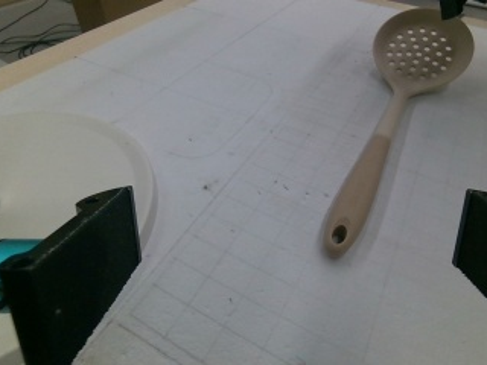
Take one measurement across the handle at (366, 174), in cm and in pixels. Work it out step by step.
True size ≈ 2.2 cm
Edges: (352, 169), (380, 180)
Apparent size = √((380 − 352)² + (180 − 169)²) = 30 px
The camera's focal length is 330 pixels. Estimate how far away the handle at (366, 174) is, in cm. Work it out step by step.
Depth = focal length × true size ÷ apparent size = 330 × 2.2 ÷ 30 = 24.2 cm
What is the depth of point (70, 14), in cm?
208.6
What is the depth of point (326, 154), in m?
0.282
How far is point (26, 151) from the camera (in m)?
0.249
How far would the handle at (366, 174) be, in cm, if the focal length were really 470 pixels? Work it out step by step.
Depth = focal length × true size ÷ apparent size = 470 × 2.2 ÷ 30 = 34.5 cm
